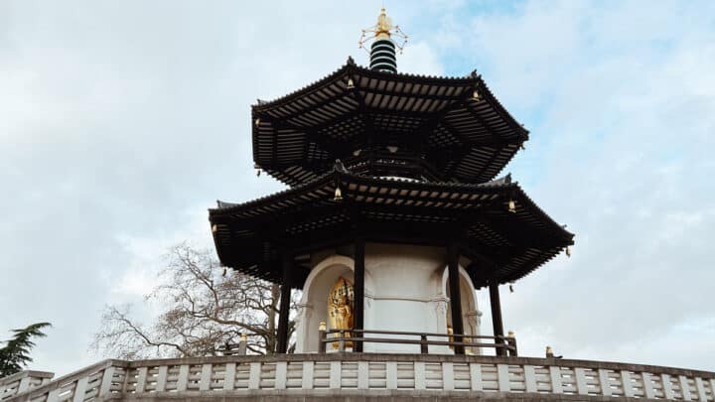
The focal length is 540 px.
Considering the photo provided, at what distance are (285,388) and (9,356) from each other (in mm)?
16833

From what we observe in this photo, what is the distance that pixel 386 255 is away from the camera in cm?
1534

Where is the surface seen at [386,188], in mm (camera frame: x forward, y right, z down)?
(13180, 709, -312)

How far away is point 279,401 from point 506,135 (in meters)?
11.3

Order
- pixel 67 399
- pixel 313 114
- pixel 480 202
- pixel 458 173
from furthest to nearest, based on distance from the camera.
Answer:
1. pixel 458 173
2. pixel 313 114
3. pixel 480 202
4. pixel 67 399

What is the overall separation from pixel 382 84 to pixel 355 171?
2.79m

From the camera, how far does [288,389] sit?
1035 cm

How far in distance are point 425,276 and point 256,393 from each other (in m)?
6.44

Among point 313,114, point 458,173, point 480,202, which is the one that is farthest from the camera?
point 458,173

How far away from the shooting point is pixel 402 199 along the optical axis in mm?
13648

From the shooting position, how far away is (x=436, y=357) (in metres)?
10.6

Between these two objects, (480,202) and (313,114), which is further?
(313,114)

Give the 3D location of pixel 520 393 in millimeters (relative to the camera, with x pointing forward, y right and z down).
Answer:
(10422, 3126, 3686)

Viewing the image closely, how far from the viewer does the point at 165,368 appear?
1121 cm

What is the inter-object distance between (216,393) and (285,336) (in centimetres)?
551

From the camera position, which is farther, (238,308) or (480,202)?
(238,308)

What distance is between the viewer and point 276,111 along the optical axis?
633 inches

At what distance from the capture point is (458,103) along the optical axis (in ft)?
51.1

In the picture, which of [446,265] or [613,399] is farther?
[446,265]

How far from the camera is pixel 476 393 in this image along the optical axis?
33.7ft

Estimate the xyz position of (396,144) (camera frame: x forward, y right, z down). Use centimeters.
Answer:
(1681, 121, -175)

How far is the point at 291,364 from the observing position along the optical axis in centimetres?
1067

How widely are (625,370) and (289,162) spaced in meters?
11.9
